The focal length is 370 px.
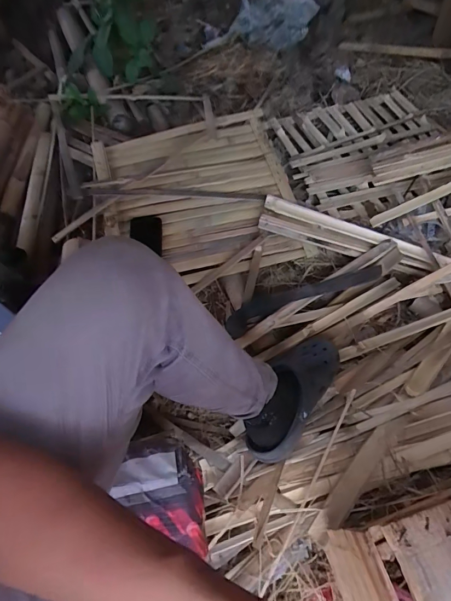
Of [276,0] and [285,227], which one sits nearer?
[285,227]

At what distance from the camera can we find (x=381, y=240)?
0.95 meters

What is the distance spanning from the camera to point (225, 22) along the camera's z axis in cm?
165.1

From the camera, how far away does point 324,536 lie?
0.57 m

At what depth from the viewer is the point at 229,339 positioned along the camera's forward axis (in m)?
0.52

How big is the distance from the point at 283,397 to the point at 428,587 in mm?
316

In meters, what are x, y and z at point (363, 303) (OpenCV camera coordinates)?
(0.318, 0.007, 0.848)

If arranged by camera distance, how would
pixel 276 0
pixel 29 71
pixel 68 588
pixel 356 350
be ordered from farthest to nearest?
pixel 276 0
pixel 29 71
pixel 356 350
pixel 68 588

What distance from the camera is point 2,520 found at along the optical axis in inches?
9.69

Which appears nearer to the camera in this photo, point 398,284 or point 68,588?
point 68,588

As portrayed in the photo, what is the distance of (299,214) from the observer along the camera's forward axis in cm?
94.1

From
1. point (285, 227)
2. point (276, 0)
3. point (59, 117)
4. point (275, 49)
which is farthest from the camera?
point (276, 0)

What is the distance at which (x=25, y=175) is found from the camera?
968mm

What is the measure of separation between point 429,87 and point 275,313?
1.20 meters

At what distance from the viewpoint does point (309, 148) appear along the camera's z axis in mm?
1212

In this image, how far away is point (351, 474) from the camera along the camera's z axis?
642 mm

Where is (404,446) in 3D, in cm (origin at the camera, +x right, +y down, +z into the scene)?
(32.0, 26.0, 65.8)

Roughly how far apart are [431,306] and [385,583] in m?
0.66

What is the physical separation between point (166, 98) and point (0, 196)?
2.043 feet

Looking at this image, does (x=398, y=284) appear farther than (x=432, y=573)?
Yes

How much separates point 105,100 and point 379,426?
1.16 m

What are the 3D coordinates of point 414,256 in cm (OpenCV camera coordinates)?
(46.5, -10.7, 91.1)

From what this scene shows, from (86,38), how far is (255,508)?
1.48 m
